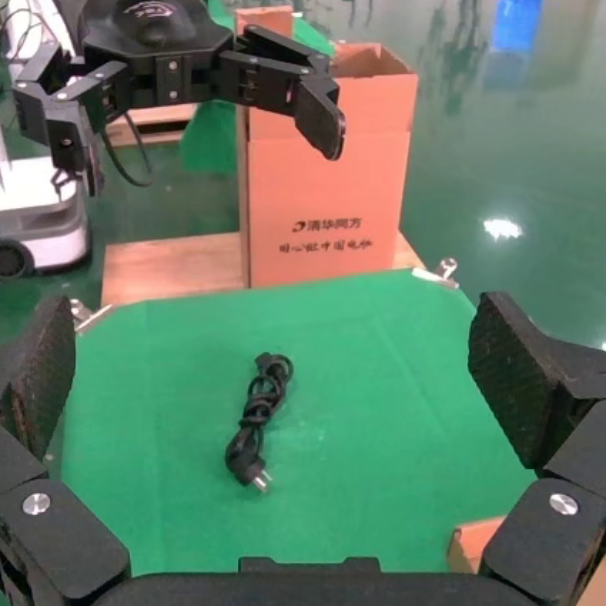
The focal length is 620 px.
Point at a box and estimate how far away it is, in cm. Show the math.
Location: (318, 203)
Opposite edges: (240, 168), (407, 161)
Size in pixels = sqrt((407 - 240)**2 + (168 - 161)**2) = 167 px
Actual size ~ 41.5 cm
Distance from the camera = focal length * actual size / size in pixels = 620 * 41.5 / 167 = 154.1 cm
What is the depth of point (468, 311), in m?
0.919
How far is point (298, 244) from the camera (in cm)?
166.8
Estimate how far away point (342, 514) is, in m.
0.643
